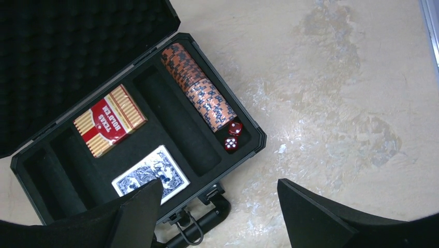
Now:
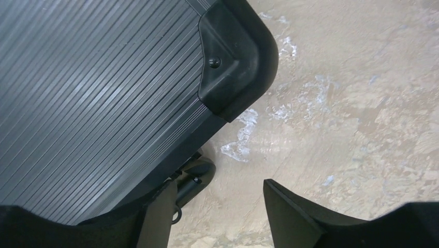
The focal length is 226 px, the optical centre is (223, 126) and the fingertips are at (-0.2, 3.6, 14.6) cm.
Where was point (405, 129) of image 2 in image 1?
[326, 104]
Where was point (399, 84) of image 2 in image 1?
[309, 76]
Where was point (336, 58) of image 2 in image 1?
[263, 67]
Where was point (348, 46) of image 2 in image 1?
[269, 60]
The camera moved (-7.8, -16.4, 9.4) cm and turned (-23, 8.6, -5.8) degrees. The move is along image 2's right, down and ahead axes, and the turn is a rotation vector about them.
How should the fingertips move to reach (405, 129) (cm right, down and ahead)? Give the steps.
Same point in image 1: (326, 104)
Lens distortion: small
With the camera's turn undone = (326, 104) rotated by (23, -8.6, 5.8) degrees = (303, 18)
Disparity in y = 18 - 129 = -111 px
Pixels from centre = 18 - 126 = -108 px
Depth = (focal length * move down - pixels from centre * move ahead) / disparity = (226 * (-16.4) - (-108) * 9.4) / (-111) = (-3706.4 - (-1015.2)) / (-111) = -2691.2 / (-111) = 24.2 cm
Right of the camera ~ 19.8 cm
Down from the camera ~ 0.3 cm
From the fingertips = (right, down, depth) - fingertips = (19.8, 0.3, 24.2) - (-0.2, 3.6, 14.6) = (20.0, -3.3, 9.6) cm
Between the fingers? no
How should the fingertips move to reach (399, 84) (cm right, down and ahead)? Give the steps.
Same point in image 1: (309, 76)
Lens distortion: small
With the camera's turn undone = (309, 76) rotated by (23, -8.6, 5.8) degrees = (294, -20)
Disparity in x = 294 - 399 = -105 px
Pixels from centre = 294 - 223 = 71 px
Depth = (focal length * move right - pixels from centre * move ahead) / disparity = (226 * (-7.8) - 71 * 9.4) / (-105) = (-1762.8 - 667.4) / (-105) = -2430.2 / (-105) = 23.1 cm
Right of the camera ~ 18.4 cm
Down from the camera ~ -4.4 cm
From the fingertips = (right, down, depth) - fingertips = (18.4, -4.4, 23.1) - (-0.2, 3.6, 14.6) = (18.6, -8.0, 8.5) cm
Between the fingers? no
